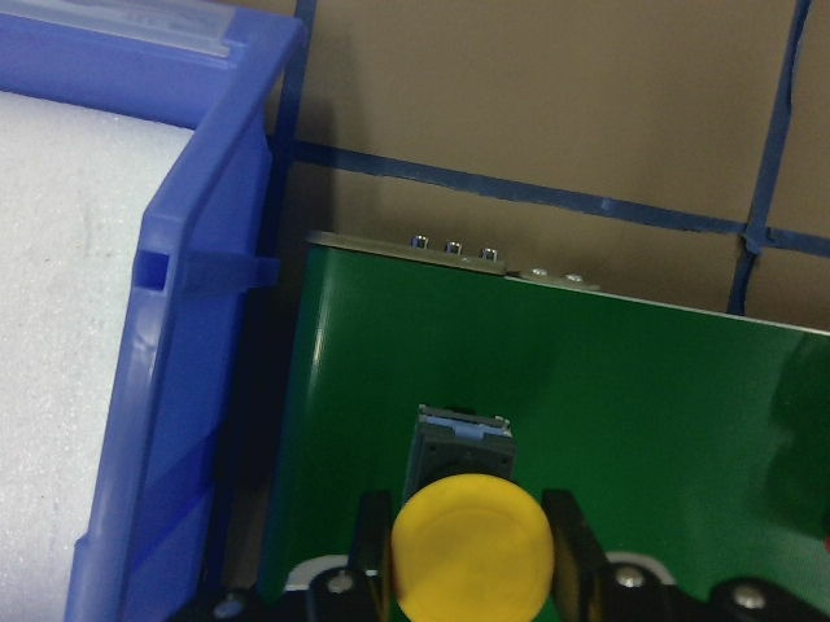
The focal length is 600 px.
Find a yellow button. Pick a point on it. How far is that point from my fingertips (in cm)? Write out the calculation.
Where the fingertips would meet: at (465, 528), depth: about 16.0 cm
Yellow button: at (471, 537), depth: about 13.8 cm
Ahead = object depth - fingertip depth = 13.8 - 16.0 = -2.2 cm
Right of the fingertips: about 0.0 cm
Down from the fingertips: about -0.6 cm
Distance = sqrt(ahead^2 + right^2 + down^2) = sqrt((-2.2)^2 + 0.0^2 + (-0.6)^2) = 2.3 cm
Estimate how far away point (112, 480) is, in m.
0.17
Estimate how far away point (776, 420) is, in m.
0.24
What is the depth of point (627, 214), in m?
0.31
